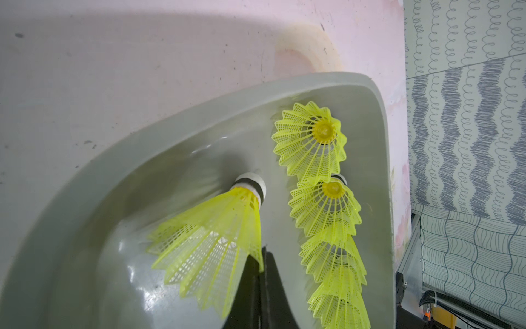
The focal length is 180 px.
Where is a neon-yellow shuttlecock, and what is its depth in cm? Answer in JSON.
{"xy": [309, 138], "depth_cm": 19.3}
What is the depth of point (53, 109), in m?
0.085
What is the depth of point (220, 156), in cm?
13.5
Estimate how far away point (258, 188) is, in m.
0.128
